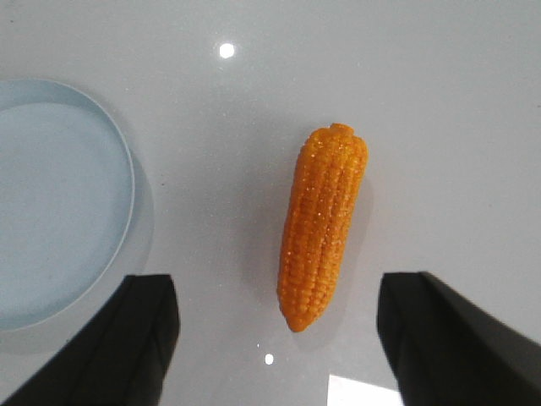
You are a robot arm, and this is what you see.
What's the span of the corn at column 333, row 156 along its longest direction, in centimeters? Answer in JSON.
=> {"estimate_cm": 13.8}
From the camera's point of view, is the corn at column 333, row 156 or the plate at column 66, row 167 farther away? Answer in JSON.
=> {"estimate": "plate"}
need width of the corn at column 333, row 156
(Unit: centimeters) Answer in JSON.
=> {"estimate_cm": 4.1}
